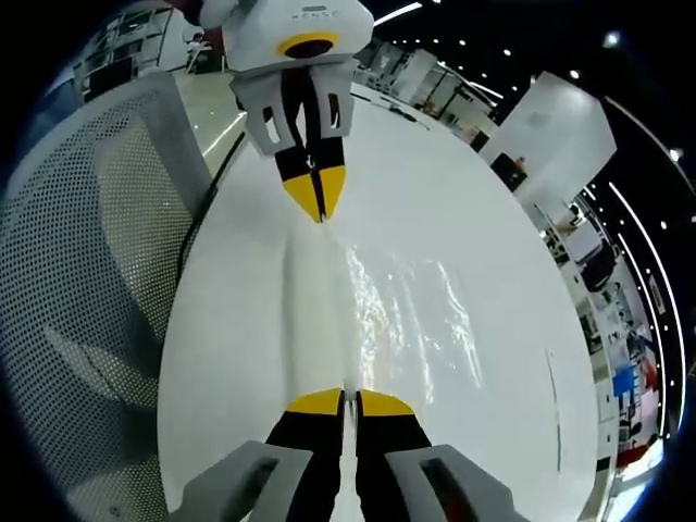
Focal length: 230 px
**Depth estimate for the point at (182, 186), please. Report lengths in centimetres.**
18.9 centimeters

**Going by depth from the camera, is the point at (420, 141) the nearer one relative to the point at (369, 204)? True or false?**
False

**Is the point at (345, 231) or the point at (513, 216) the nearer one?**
The point at (345, 231)

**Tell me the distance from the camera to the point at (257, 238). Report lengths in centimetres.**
20.6 centimeters

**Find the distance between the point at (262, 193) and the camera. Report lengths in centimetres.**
24.0 centimeters

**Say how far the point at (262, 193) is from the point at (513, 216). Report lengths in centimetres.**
85.9 centimeters

